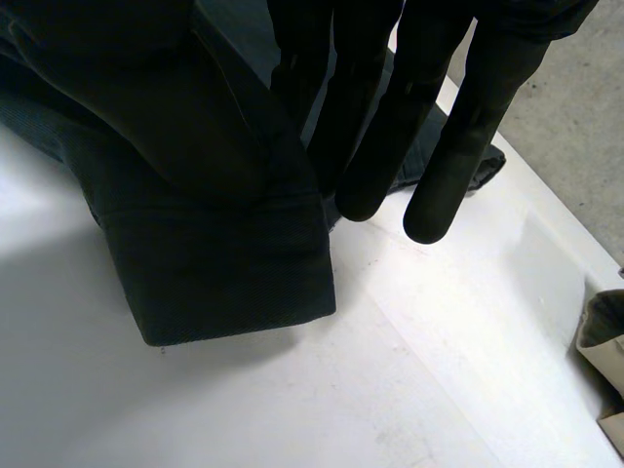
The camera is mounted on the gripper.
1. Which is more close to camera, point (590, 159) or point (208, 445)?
Point (208, 445) is the nearer one.
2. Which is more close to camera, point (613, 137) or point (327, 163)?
Point (327, 163) is the nearer one.
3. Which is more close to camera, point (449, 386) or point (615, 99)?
Point (449, 386) is the nearer one.
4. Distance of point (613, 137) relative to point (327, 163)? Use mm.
My estimate is 601 mm.
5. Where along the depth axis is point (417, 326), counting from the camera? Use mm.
Around 204 mm.
